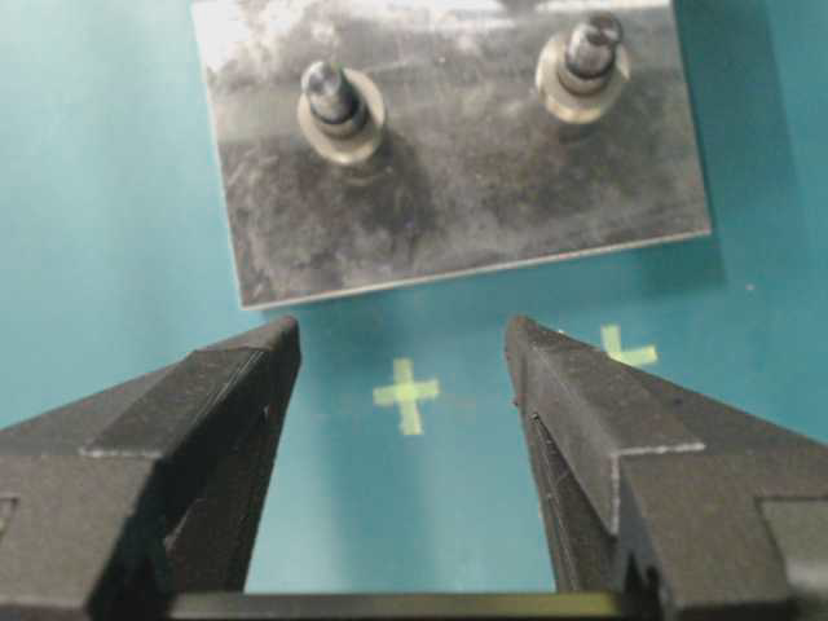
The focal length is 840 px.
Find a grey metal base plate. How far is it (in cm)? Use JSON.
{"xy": [479, 184], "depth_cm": 26.1}
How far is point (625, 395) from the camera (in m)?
0.107
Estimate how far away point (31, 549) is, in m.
0.078
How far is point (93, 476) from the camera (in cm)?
8.5
